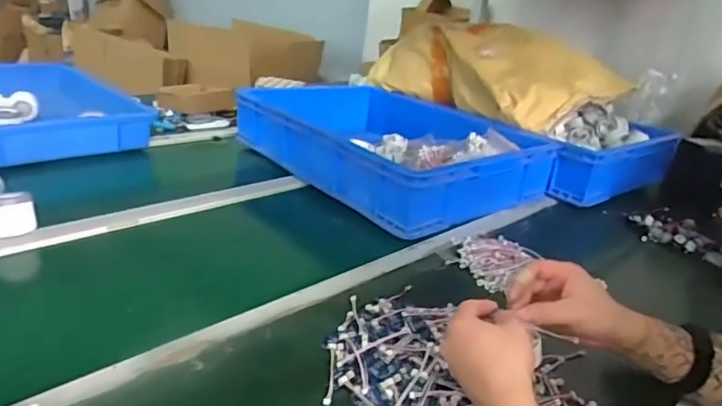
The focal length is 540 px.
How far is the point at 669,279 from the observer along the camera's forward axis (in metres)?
1.03

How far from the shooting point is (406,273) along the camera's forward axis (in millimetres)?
772

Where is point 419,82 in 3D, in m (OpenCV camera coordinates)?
(0.150, -0.309, 1.393)

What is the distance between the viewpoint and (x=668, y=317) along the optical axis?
1.05 m

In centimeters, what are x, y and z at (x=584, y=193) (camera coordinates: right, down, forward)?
(45.2, -1.9, 109.6)

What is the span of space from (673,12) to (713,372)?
127.0cm

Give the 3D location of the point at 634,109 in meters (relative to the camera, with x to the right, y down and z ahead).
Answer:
(0.775, -0.264, 1.539)

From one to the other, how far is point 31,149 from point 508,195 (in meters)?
0.89

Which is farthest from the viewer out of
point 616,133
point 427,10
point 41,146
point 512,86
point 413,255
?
point 427,10

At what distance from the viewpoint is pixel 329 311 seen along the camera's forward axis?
0.66m

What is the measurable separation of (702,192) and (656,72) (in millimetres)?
492

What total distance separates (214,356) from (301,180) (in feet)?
1.85

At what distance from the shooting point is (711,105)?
1395mm

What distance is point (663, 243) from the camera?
1.02 m

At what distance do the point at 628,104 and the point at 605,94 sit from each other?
1.011ft

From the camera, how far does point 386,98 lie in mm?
1437

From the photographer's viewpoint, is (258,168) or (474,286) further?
(258,168)

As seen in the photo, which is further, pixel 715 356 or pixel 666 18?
pixel 666 18

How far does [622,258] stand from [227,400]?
34.66 inches

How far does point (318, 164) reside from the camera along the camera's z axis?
40.48 inches

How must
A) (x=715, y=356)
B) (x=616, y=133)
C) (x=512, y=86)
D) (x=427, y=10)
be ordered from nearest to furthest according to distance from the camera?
(x=715, y=356)
(x=512, y=86)
(x=616, y=133)
(x=427, y=10)

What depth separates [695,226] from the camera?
1.10 meters

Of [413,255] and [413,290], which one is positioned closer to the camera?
[413,290]
